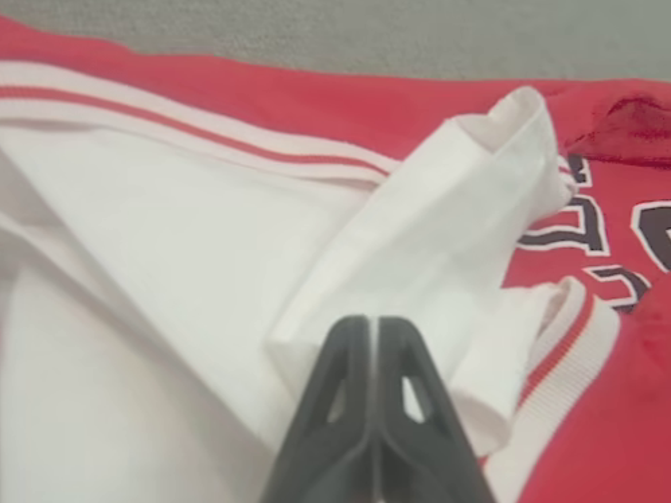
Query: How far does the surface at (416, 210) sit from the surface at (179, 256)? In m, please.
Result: About 0.053 metres.
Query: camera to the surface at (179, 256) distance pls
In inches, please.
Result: About 5.0 inches.
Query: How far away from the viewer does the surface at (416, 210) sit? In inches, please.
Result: About 5.8 inches.
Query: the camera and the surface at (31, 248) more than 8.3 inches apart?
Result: No.
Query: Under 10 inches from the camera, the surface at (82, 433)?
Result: Yes.
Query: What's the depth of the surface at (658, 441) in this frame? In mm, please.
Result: About 160 millimetres.
